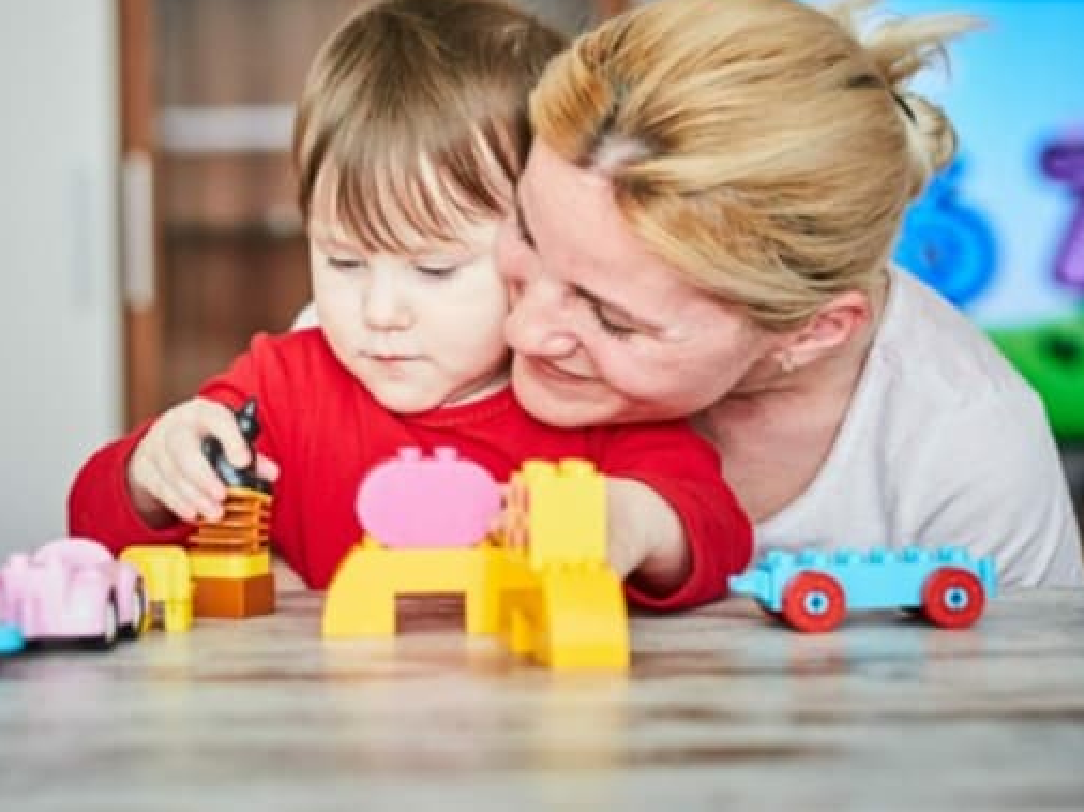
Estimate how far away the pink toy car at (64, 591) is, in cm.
97.7
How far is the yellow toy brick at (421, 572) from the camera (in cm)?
107.1
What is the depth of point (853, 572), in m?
1.080
